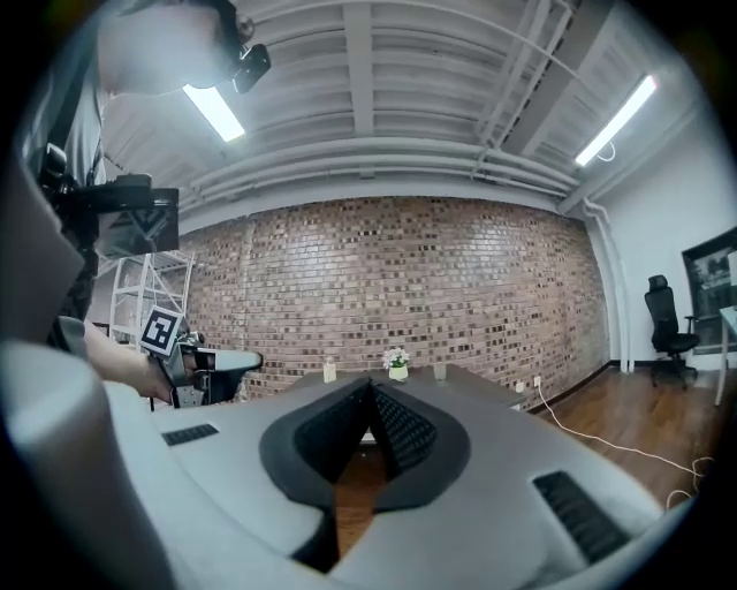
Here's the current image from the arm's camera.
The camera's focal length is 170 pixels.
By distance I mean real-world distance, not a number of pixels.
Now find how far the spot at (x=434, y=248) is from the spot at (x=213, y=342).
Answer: 237 centimetres
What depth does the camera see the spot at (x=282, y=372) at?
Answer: 133 centimetres
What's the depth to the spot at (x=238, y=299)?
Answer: 147 centimetres
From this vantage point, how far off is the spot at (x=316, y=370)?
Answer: 133 centimetres
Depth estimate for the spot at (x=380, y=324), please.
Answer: 139 centimetres
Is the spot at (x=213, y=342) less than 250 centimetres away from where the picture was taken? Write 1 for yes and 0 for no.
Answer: 1
